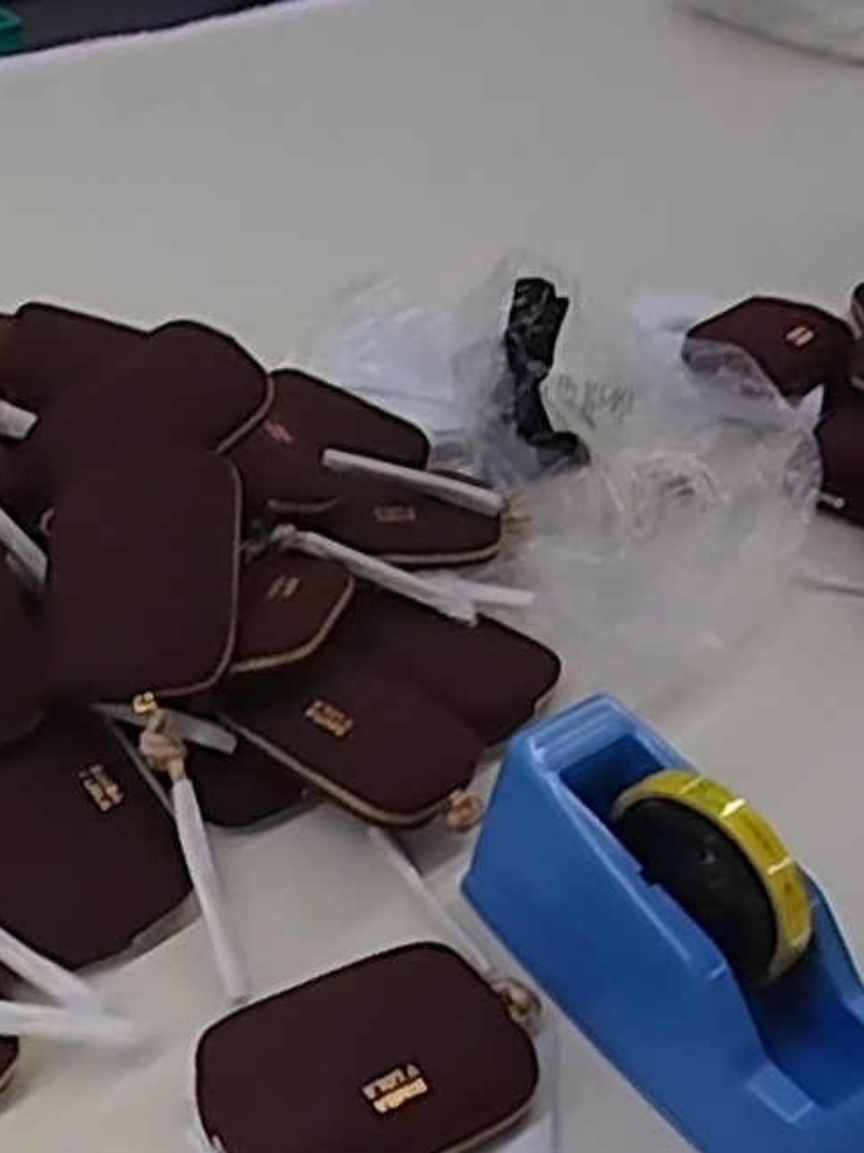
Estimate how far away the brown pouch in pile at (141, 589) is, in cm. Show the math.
Edge pixels: (143, 450), (141, 694)
Real span ≈ 10.6 cm
Span in the image = √((143 − 141)² + (694 − 450)²) = 244 px
Focal length ≈ 1300 px
Depth = focal length × real span ÷ span in the image = 1300 × 10.6 ÷ 244 = 56.5 cm
